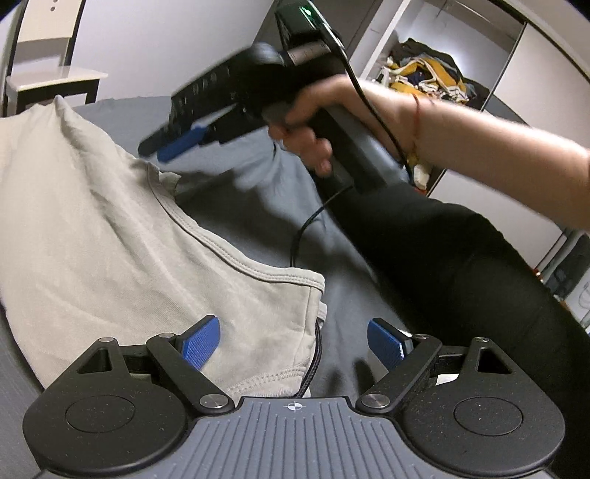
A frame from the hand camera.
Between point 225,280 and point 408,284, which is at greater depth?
point 408,284
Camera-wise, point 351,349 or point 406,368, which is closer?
point 406,368
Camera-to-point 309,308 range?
approximately 18.8 cm
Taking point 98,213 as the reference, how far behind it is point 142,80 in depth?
approximately 115.1 cm
